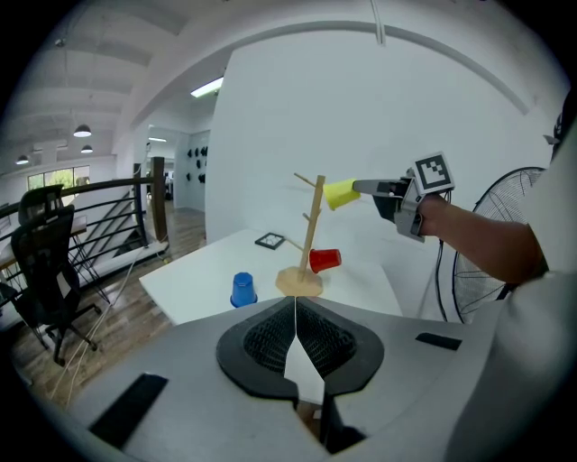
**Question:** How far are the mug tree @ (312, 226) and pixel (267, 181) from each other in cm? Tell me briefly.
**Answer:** Roughly 46.2 centimetres.

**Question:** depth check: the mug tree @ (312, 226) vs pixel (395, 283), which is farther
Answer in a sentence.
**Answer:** The farther one is pixel (395, 283).

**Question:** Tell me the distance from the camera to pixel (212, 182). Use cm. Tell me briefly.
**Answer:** Roughly 83.5 centimetres.

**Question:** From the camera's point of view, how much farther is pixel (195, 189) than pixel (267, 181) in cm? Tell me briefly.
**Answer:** By about 277.1 centimetres.

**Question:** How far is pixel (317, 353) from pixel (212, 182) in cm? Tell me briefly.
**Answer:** roughly 103.3 centimetres

